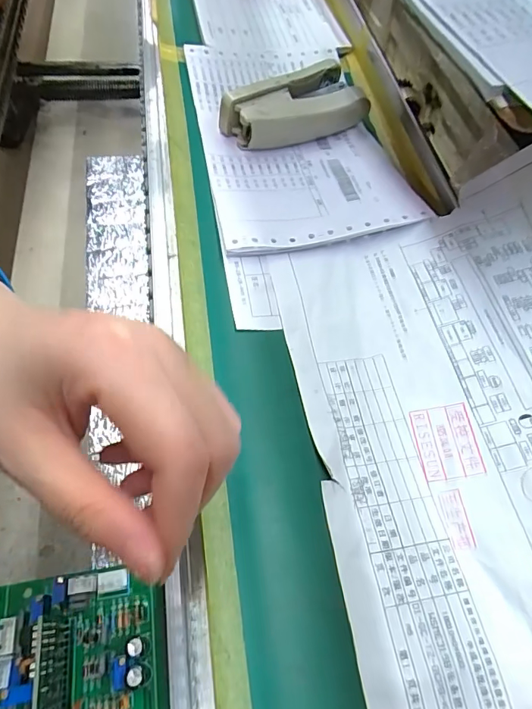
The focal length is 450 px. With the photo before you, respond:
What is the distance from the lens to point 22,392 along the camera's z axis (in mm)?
132

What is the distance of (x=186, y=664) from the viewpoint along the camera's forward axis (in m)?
0.178

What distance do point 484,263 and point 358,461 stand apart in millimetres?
139

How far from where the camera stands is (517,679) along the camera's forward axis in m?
0.179

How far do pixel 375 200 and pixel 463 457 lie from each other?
0.587ft

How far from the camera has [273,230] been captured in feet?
0.947

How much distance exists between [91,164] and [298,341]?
1.142ft

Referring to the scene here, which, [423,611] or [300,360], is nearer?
[423,611]

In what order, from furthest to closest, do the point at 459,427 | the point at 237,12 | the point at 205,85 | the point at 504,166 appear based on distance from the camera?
the point at 237,12
the point at 205,85
the point at 504,166
the point at 459,427

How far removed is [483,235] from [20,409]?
10.36 inches

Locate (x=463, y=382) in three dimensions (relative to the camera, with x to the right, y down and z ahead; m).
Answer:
(0.104, 0.015, 0.235)

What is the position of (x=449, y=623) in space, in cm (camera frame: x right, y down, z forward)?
(7.7, 11.3, 18.7)

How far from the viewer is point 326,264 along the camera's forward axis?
0.287 metres

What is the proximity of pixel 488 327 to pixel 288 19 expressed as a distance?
38.9cm

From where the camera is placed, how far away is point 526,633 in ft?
0.609

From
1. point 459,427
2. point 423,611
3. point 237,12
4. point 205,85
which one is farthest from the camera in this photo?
point 237,12

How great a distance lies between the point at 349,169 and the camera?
0.331 metres

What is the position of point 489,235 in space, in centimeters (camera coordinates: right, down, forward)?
(13.5, -7.2, 27.0)

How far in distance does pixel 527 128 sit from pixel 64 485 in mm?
223

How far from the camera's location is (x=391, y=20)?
0.597 meters

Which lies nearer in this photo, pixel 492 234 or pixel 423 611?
pixel 423 611

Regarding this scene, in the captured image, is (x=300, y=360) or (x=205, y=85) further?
(x=205, y=85)

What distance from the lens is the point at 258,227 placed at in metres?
0.289
